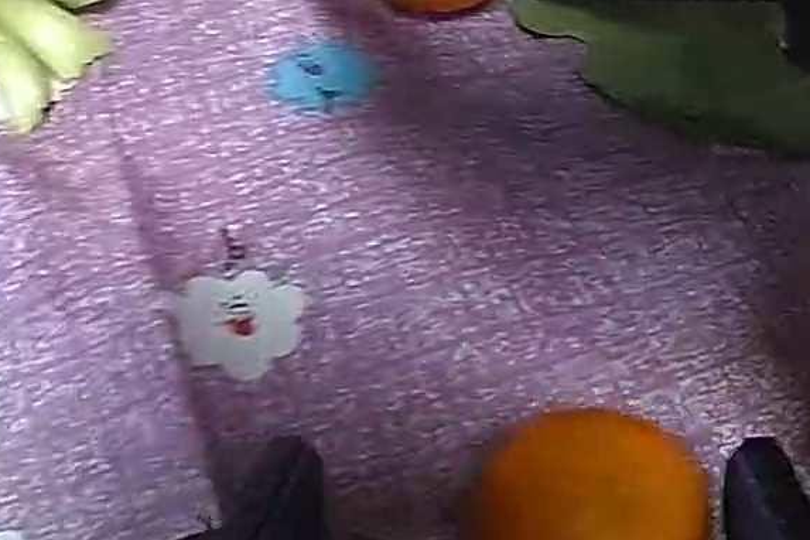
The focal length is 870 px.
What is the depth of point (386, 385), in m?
0.144
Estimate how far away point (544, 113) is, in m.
0.187
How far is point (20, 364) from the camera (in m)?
0.133
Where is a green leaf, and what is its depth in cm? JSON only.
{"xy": [696, 68], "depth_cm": 19.6}
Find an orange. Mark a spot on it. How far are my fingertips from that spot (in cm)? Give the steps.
Where the fingertips would meet: at (523, 453), depth ≈ 13.1 cm
Orange: at (594, 502), depth ≈ 11.4 cm
Ahead = object depth - fingertip depth = 11.4 - 13.1 = -1.7 cm
Right of the fingertips ≈ 1.0 cm
Down from the fingertips ≈ 0.3 cm
Straight-line distance = √(ahead² + right² + down²) = √((-1.7)² + 1.0² + 0.3²) = 2.0 cm
